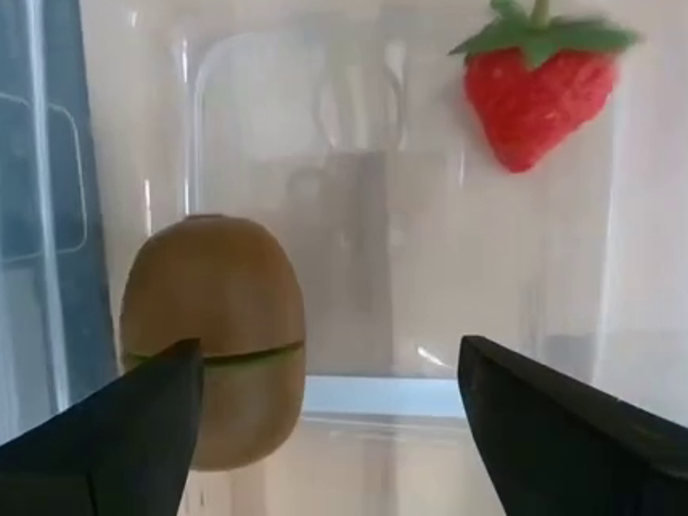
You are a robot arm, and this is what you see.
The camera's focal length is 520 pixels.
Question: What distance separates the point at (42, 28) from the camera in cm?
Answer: 11.0 centimeters

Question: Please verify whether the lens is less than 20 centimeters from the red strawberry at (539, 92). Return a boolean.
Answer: true

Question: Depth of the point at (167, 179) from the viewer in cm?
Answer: 16.1 centimeters

